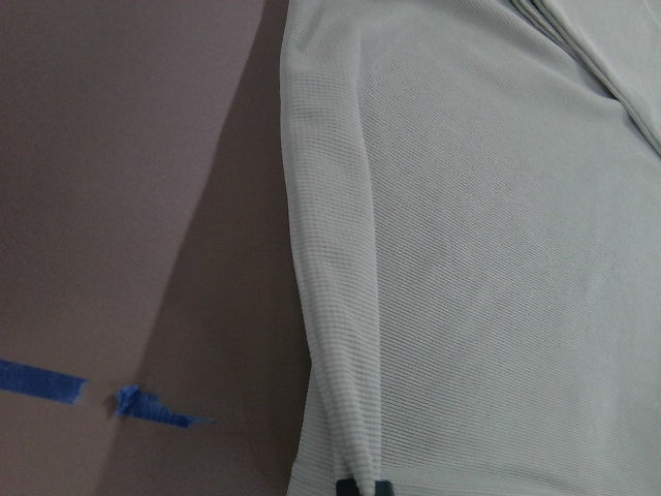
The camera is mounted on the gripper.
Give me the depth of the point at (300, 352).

That's 9.2 in.

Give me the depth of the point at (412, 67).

That's 11.6 in.

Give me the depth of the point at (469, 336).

That's 11.6 in.

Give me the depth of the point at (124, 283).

That's 7.8 in.

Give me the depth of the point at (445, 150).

That's 11.8 in.

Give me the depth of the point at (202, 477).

That's 8.0 in.

